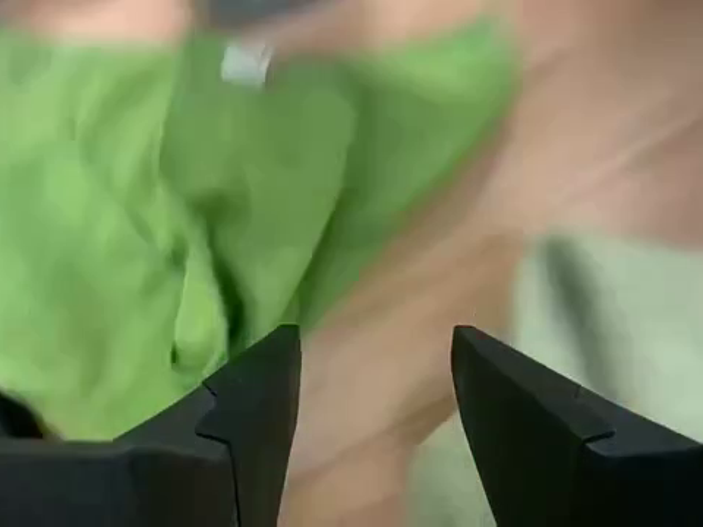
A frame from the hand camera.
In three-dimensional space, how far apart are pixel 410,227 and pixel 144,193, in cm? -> 13.7 centimetres.
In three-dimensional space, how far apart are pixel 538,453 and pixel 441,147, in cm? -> 18.7 centimetres.
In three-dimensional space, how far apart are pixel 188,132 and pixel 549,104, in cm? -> 18.5 centimetres.
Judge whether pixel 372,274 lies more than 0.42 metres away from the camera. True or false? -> False.
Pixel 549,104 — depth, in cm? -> 24.6 centimetres.
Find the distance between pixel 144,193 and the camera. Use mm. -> 234 millimetres.
